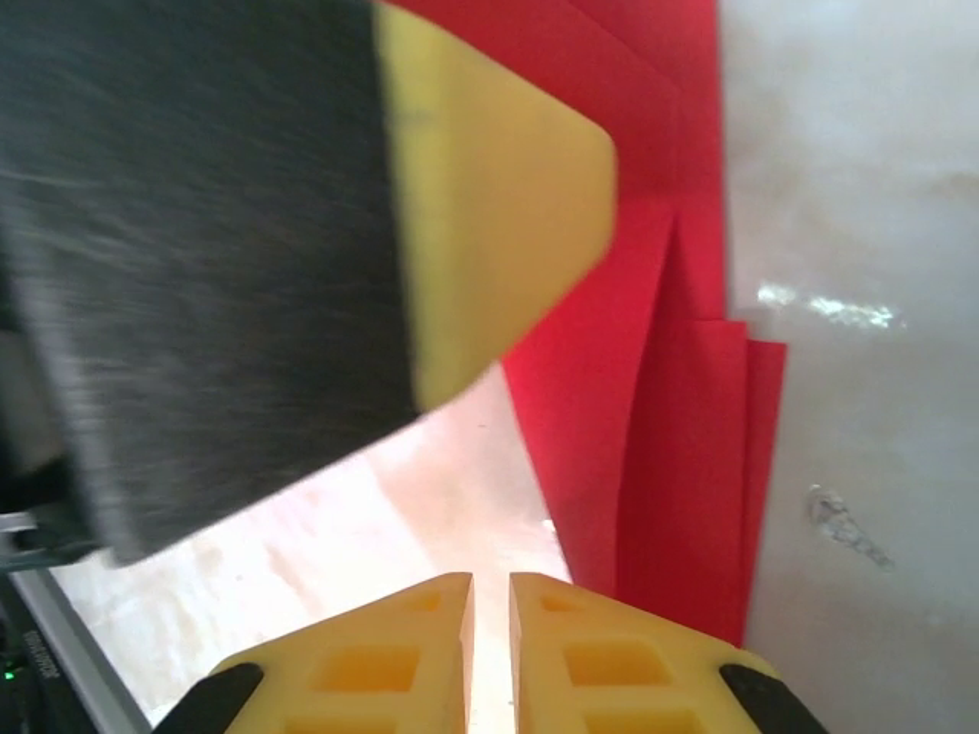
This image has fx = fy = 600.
quick one: wrist camera frame, up or down for the fingers to point at the layered red paper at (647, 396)
Tell me briefly.
Go up.
The layered red paper, relative to the gripper: left side or right side? Tell me briefly.
right
What's the z-distance of the layered red paper from the camera? Round it. Tell me briefly.
It's about 10 centimetres away.
